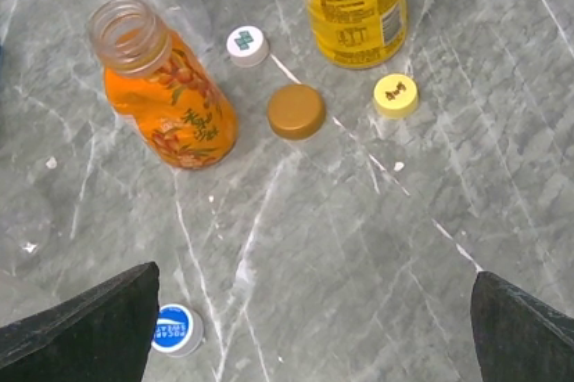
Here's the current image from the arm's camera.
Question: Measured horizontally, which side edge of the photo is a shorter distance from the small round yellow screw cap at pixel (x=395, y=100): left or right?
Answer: right

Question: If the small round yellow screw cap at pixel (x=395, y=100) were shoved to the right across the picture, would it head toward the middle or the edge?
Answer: the edge

